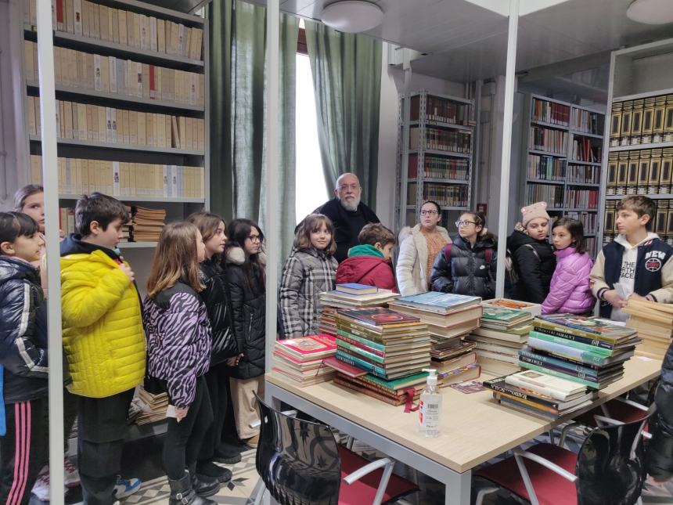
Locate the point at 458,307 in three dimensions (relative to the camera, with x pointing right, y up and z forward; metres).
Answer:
(0.47, -0.21, 1.89)

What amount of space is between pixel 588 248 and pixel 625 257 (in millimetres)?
2966

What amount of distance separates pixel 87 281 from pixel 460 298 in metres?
1.47

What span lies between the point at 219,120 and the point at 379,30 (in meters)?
1.45

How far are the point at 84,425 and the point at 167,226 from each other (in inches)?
35.3

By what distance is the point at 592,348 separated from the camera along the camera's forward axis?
5.49 ft

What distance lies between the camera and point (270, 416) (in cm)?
150

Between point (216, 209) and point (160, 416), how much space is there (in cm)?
166

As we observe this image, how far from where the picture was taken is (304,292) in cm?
272

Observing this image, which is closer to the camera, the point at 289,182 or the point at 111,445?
the point at 111,445

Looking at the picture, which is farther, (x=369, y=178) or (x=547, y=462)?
(x=369, y=178)

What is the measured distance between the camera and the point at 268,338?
2.24 m

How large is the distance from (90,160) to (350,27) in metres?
1.94

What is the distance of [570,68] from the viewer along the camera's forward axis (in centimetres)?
486

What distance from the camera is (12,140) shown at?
10.2ft

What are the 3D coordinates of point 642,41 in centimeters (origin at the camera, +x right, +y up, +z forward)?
(251, 173, 404)

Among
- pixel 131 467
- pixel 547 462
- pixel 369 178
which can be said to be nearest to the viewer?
pixel 547 462

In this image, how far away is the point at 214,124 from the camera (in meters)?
3.85

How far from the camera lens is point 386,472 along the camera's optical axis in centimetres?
150

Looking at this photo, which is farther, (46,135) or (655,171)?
(655,171)

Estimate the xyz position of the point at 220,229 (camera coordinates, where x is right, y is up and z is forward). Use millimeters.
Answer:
(-624, 126, 2641)

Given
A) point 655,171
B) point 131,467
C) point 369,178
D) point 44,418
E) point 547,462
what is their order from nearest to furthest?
point 547,462 < point 44,418 < point 131,467 < point 655,171 < point 369,178

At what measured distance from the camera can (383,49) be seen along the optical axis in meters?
4.92
